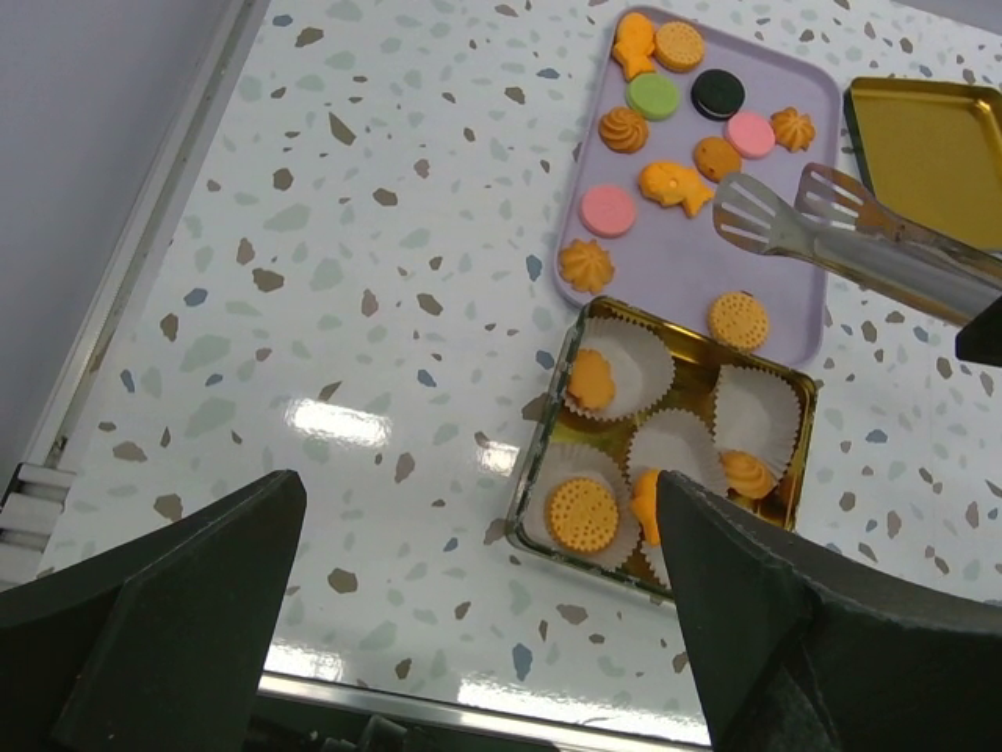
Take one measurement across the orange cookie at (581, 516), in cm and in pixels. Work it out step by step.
Real size: about 4.7 cm
Edges: (547, 516), (617, 516)
Size in the image = 617 - 547 = 70 px
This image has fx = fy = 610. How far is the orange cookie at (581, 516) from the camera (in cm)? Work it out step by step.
Distance from the camera = focal length * real size / size in the image = 610 * 4.7 / 70 = 41.0 cm
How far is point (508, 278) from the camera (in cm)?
45.6
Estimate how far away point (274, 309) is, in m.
0.419
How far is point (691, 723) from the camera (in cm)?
38.9
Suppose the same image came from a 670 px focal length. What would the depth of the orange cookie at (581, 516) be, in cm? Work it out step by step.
Distance from the camera = focal length * real size / size in the image = 670 * 4.7 / 70 = 45.0 cm
